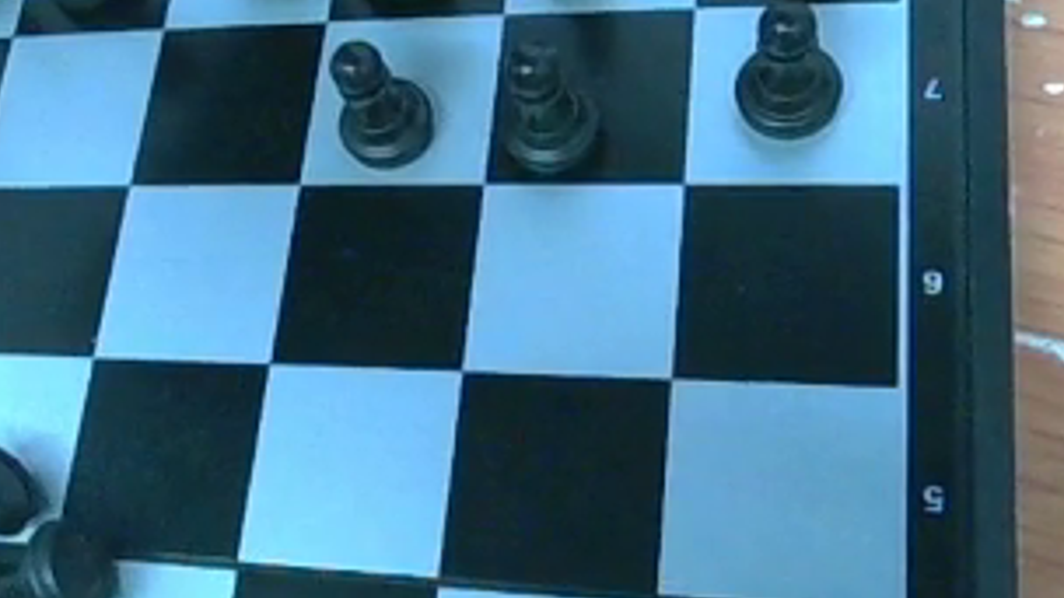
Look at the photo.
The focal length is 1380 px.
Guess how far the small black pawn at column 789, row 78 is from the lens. about 20.2 cm
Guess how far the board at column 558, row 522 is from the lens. about 19.7 cm
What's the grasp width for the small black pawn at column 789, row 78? about 1.4 cm
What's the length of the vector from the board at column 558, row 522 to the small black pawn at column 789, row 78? about 7.4 cm
